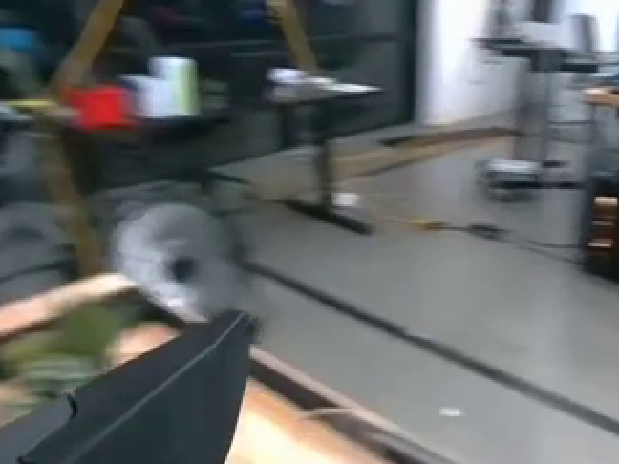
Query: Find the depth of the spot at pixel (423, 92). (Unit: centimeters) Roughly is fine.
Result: It's 546 centimeters away.
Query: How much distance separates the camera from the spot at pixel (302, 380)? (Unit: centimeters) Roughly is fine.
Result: Its depth is about 71 centimeters.
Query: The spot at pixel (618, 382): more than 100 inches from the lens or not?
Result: No
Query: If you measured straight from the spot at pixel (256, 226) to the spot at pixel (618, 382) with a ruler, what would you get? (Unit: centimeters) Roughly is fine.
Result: 214 centimeters
